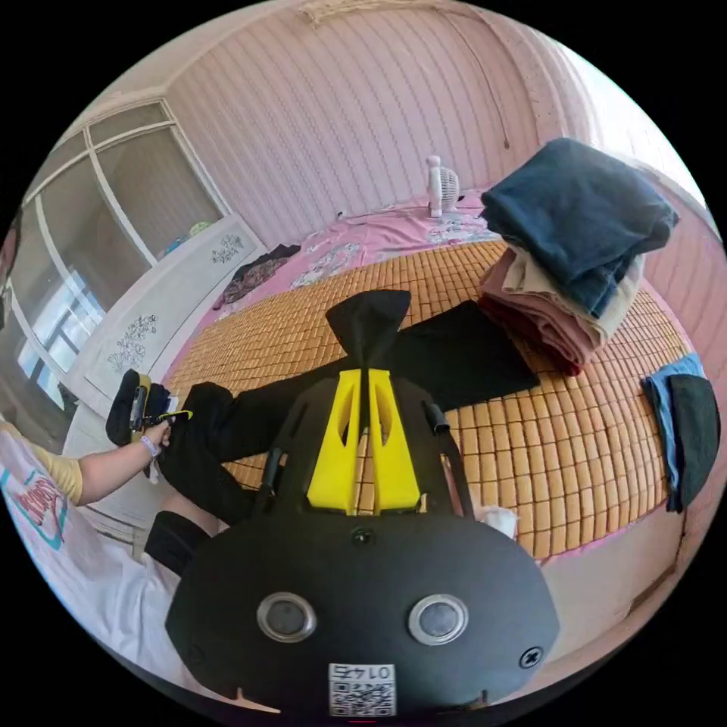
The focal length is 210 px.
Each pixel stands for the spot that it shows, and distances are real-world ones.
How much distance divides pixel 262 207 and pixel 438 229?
1.760 m

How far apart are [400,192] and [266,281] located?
129.9cm

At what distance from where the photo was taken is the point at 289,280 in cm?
102.1

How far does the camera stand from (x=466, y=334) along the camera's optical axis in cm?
40.6

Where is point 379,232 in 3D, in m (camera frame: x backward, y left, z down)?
(-1.002, -0.083, -0.737)

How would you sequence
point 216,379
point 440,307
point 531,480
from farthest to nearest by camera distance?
point 216,379, point 440,307, point 531,480

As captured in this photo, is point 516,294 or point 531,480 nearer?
point 531,480

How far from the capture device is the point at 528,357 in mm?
327

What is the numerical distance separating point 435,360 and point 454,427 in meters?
0.138

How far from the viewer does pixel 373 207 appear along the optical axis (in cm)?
150.9

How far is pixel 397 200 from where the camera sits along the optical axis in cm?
143.5

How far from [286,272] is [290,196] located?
3.434 ft

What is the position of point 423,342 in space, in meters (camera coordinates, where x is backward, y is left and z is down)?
(-0.435, -0.125, -0.058)

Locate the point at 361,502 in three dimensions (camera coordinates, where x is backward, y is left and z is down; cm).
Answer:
(-28.8, 0.4, 20.2)

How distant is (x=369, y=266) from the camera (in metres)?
0.770

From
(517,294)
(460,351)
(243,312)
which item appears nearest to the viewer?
(517,294)

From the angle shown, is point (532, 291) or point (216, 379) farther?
point (216, 379)

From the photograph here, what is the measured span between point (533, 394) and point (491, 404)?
0.078m

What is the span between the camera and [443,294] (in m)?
0.522

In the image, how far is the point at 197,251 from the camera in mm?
1221

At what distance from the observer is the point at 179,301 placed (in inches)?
44.04

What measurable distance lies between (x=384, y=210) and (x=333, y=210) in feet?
1.785

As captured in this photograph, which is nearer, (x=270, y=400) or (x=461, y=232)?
(x=270, y=400)
